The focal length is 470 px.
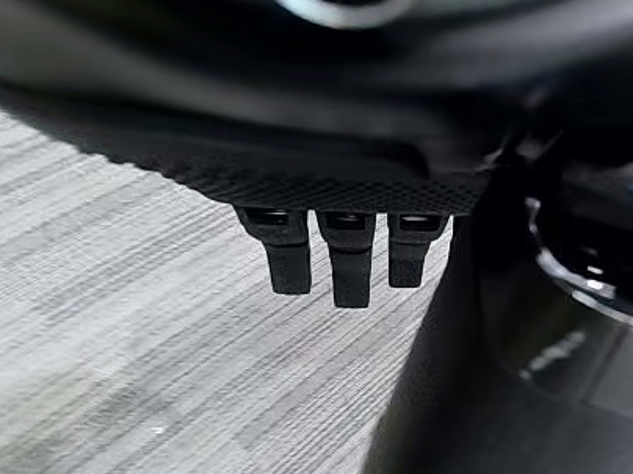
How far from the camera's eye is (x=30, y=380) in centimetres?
56.3

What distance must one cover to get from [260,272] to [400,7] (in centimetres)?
61.6

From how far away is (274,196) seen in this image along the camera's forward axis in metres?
0.089

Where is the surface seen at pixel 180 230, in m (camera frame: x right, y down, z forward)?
(-0.166, -0.005, 0.648)

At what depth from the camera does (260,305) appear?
2.115ft

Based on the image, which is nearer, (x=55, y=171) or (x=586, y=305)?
(x=586, y=305)

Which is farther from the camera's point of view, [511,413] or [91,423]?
[91,423]

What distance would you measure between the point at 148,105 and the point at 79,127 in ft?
0.038

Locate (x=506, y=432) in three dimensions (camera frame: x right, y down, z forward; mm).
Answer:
(32, 33, 72)

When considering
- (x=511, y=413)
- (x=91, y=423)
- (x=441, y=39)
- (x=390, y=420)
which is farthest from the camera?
(x=91, y=423)

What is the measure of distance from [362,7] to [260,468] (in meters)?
0.624

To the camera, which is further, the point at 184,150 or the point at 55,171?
the point at 55,171

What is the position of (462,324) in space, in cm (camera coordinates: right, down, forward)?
(2.6, 1.5, 8.0)

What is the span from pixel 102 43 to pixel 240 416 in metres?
0.599

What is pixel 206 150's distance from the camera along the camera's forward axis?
0.072m

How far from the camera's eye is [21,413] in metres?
0.552

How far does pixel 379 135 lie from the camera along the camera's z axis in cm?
6.3

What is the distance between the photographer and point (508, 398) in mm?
71

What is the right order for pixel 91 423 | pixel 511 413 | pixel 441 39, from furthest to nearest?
pixel 91 423
pixel 511 413
pixel 441 39

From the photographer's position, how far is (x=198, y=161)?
0.076 m

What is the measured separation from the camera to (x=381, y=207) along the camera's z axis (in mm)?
90

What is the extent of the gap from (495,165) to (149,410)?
23.44 inches

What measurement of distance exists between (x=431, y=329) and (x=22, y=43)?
72mm
